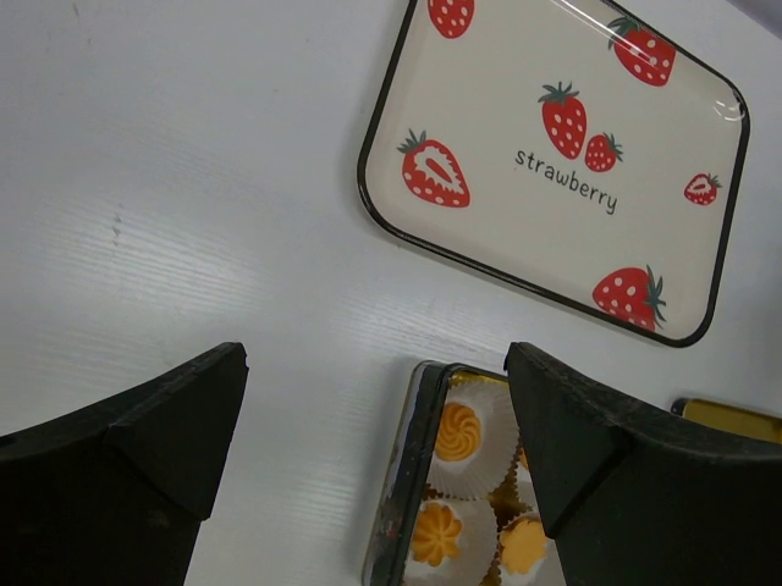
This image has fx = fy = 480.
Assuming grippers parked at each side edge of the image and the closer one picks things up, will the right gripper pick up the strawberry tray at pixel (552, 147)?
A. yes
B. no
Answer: A. yes
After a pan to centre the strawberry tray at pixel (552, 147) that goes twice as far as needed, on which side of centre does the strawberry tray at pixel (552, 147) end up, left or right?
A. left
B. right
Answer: A. left
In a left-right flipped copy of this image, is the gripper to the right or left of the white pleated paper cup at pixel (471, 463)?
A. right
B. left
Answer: A. right
